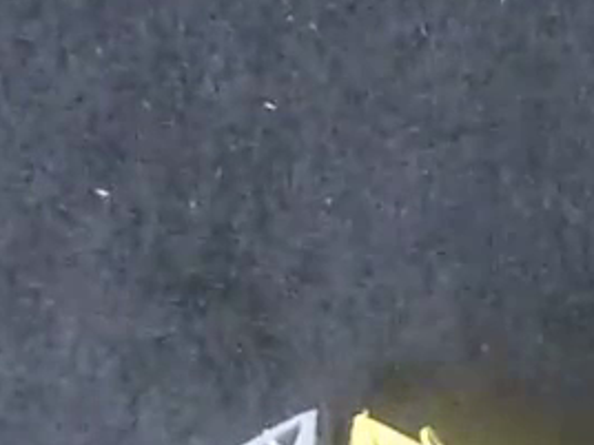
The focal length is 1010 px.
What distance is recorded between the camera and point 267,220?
0.468ft

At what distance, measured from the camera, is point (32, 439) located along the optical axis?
145 millimetres

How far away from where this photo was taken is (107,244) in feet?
0.479

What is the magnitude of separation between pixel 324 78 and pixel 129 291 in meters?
0.040

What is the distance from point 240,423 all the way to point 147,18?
5.8cm

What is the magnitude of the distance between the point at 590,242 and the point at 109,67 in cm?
7.2

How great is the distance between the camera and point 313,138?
5.64 inches

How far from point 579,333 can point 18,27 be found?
8.9cm

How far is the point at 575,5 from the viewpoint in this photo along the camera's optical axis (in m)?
0.139

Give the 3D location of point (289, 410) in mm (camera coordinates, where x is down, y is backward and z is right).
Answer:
(26, -139, -1)

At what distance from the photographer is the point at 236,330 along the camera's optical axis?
0.464 ft

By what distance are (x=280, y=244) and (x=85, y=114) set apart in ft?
0.108

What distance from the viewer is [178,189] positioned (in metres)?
0.145

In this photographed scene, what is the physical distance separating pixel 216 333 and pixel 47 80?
0.043 meters

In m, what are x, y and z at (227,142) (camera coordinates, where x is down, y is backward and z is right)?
(-0.011, -0.145, -0.010)

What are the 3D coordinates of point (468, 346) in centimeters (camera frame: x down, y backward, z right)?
(1.7, -13.6, 2.3)

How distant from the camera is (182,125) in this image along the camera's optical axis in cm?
14.6

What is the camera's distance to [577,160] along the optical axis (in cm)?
13.6
